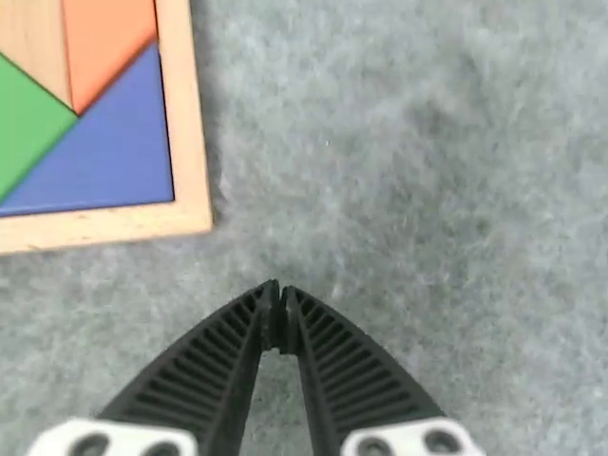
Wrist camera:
(1) How far is the spot at (257, 388) from me, looking through this camera?
Solution: 0.135 m
(2) What's the additional depth of the spot at (112, 330) compared with the spot at (236, 342)?
Solution: 0.029 m
(3) depth from camera for the spot at (584, 65)
Solution: 0.171 m
(4) From the camera, how far is the spot at (167, 292)?
Solution: 0.134 m
(5) If I'm looking through this camera, how far away is the spot at (356, 82)?
Solution: 0.153 m
(6) If you stretched a string from the spot at (112, 330) straight to the spot at (236, 342), how long would it be?
Solution: 0.051 m
(7) Estimate the distance that separates the spot at (431, 191) and the spot at (584, 65).
Solution: 0.086 m
(8) Distance of the spot at (431, 191) from the lens?
Solution: 0.153 m
